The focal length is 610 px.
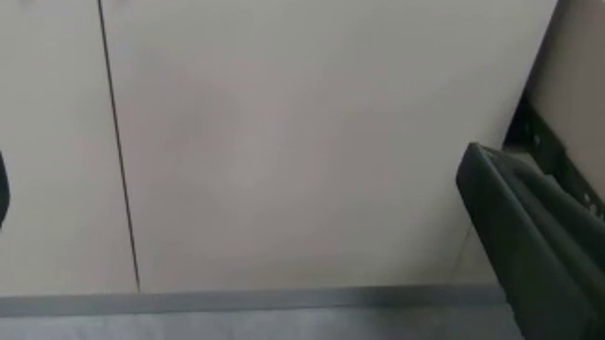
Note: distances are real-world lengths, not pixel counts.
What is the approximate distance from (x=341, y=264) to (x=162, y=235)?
239 millimetres

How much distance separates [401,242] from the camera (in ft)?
2.57

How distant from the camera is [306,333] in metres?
0.91

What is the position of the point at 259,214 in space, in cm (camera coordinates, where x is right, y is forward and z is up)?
(-5.2, 71.1, -5.3)

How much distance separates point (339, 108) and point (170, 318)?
464 mm

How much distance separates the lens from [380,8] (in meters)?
0.56

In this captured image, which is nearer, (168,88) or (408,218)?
(168,88)

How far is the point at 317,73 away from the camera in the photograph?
0.59 metres

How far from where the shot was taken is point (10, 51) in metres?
0.51

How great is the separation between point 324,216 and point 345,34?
24.1 centimetres

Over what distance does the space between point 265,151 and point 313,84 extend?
0.09 meters

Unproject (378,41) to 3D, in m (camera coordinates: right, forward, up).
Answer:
(0.067, 0.583, 0.119)

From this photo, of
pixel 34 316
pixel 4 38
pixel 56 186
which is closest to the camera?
pixel 4 38

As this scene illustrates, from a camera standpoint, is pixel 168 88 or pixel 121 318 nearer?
pixel 168 88

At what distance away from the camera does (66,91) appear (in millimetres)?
554

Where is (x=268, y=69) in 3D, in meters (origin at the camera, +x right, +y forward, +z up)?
(-0.034, 0.580, 0.096)

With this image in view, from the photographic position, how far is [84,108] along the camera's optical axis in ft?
1.87

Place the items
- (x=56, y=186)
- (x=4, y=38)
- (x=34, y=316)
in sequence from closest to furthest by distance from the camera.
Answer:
1. (x=4, y=38)
2. (x=56, y=186)
3. (x=34, y=316)

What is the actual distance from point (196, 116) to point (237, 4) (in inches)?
4.90

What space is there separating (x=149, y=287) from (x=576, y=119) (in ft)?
1.70

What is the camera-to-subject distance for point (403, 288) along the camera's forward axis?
940 millimetres

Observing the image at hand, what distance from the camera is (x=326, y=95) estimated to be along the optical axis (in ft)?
2.01

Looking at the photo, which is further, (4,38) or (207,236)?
(207,236)
